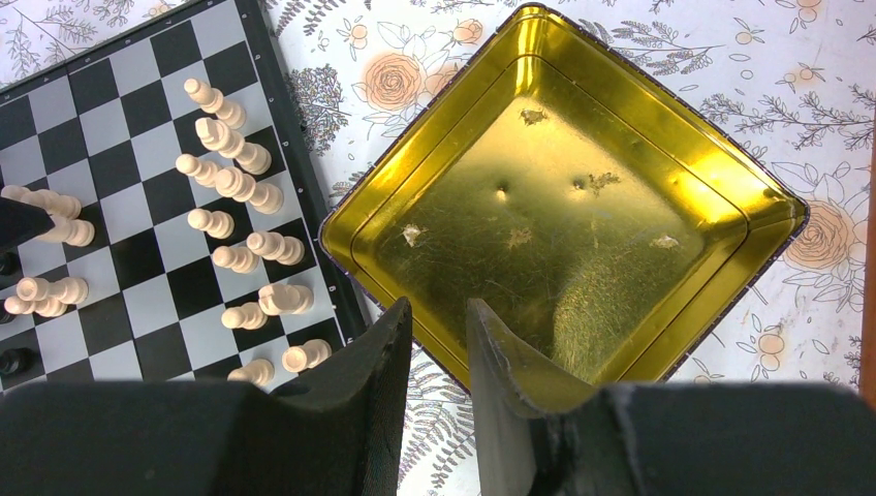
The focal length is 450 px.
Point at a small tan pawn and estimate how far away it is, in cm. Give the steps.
Position in the image: (262, 367)
Opposite edges: (238, 367), (273, 374)
Size in the image = √((273 − 238)² + (374 − 367)²) = 36 px
True size ≈ 1.9 cm
Depth = focal length × true size ÷ size in the image = 450 × 1.9 ÷ 36 = 23.8 cm
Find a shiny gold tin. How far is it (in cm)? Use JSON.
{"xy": [561, 200], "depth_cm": 26.1}
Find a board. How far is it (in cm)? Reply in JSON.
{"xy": [98, 118], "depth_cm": 29.6}
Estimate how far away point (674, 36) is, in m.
0.27
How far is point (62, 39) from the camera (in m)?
0.33
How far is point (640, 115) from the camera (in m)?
0.24
